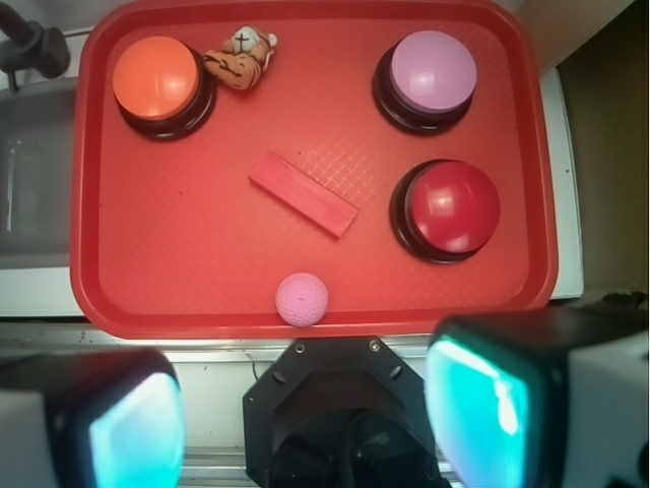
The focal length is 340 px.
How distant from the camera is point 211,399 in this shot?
0.914 ft

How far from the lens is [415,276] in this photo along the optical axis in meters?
0.29

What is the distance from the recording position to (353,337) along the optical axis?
0.27m

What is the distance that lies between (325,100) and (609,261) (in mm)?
286

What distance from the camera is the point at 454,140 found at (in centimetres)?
29.4

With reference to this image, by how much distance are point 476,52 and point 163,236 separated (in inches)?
13.08

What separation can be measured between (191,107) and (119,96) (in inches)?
2.27

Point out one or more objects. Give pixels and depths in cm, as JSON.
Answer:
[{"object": "red tray", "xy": [184, 276], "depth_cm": 28.1}, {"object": "pink button", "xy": [434, 68], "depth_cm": 26.1}]

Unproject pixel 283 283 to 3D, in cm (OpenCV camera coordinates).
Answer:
(-2.0, 2.7, 26.4)

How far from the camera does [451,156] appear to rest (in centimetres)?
29.3

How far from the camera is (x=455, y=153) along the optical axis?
293 millimetres

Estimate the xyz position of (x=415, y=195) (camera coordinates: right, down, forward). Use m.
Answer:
(0.082, -0.041, 0.256)

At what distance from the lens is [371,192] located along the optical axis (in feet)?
0.95

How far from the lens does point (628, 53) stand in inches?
8.96

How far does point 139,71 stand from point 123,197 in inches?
4.08
